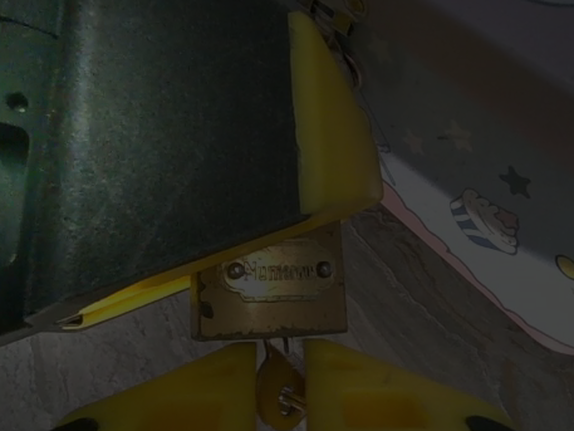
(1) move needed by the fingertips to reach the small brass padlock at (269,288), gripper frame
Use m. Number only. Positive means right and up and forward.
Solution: [-0.002, 0.015, 0.004]
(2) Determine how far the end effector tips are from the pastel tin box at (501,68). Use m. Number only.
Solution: 0.066
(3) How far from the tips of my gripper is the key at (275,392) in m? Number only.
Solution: 0.006
